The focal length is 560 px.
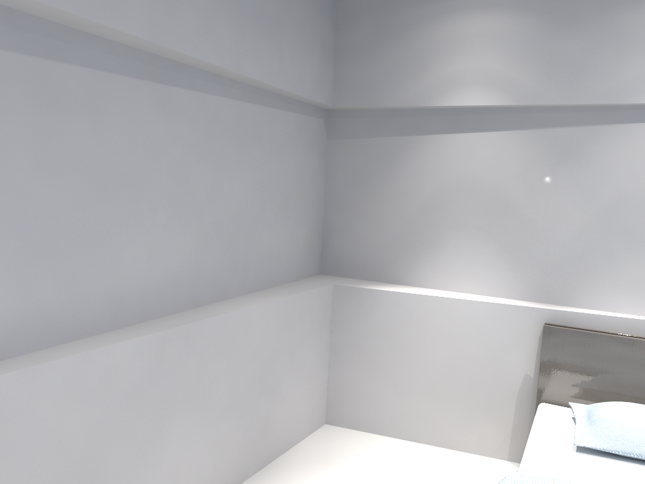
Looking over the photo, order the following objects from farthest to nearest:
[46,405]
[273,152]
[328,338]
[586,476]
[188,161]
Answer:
[328,338] → [273,152] → [188,161] → [586,476] → [46,405]

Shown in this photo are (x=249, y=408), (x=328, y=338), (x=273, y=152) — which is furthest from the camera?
(x=328, y=338)

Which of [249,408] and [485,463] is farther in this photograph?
[485,463]

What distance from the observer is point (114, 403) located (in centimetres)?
205

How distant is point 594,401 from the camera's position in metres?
2.87

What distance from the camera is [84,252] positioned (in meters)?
2.03

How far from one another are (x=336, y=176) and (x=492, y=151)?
1004mm

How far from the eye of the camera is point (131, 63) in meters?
2.15

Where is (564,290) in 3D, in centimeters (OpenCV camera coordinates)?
(135, 27, 312)

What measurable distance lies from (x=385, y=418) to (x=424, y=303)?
76cm

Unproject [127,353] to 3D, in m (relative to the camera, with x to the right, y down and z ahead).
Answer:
(-0.73, 0.42, 2.08)

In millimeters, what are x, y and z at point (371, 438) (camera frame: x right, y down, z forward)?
(295, 1186, 3378)

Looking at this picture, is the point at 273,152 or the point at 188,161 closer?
the point at 188,161

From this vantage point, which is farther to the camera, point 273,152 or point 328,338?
point 328,338

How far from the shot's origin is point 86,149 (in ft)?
6.57

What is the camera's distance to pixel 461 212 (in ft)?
11.0

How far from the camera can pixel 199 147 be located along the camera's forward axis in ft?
8.38

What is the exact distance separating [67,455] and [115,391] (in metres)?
0.26

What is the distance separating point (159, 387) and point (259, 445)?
2.90ft

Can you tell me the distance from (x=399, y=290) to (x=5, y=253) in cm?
219

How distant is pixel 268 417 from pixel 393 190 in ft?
5.12

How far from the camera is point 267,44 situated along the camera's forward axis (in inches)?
110

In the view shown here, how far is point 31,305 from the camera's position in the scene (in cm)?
186
